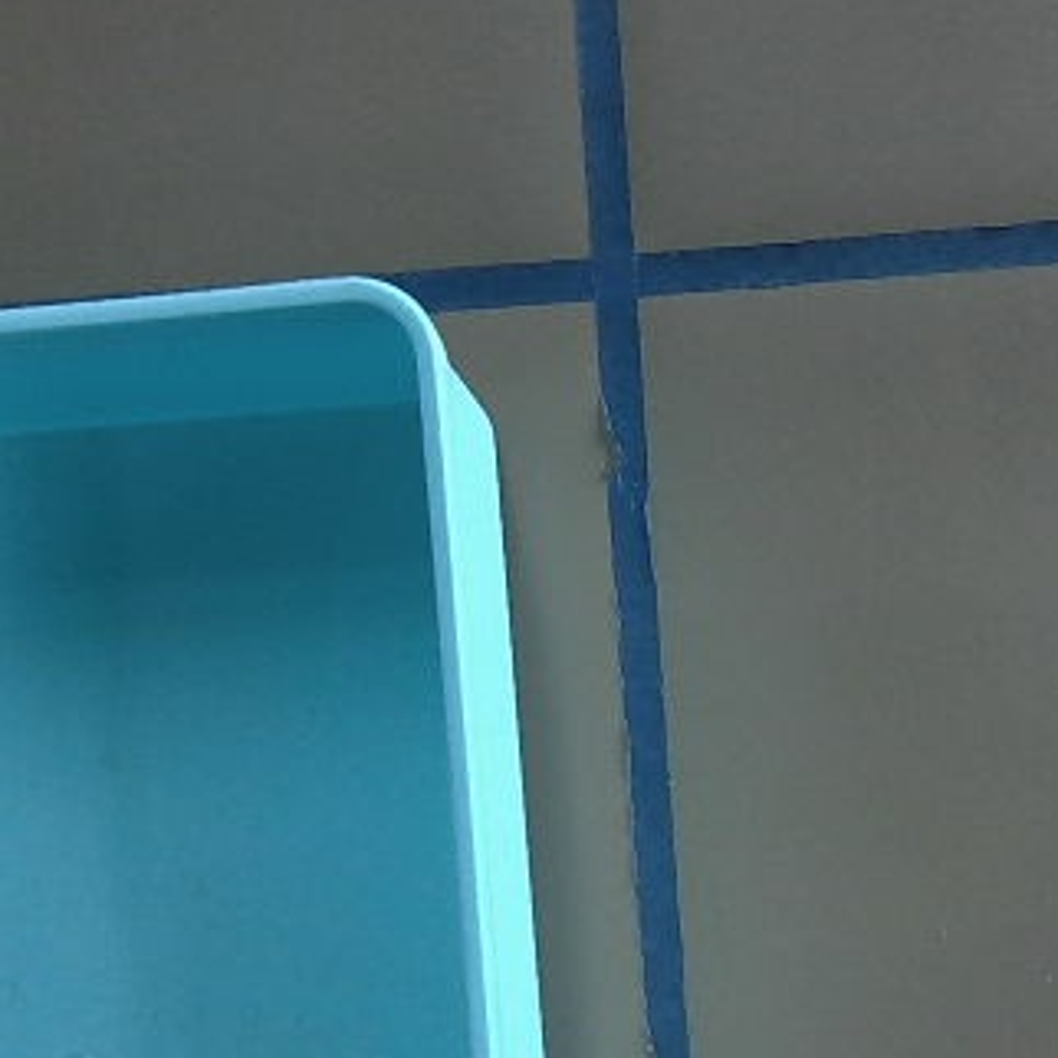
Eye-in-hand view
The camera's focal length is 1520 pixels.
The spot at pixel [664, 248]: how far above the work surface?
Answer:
0.0cm.
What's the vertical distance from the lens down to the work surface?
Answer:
35.9cm.
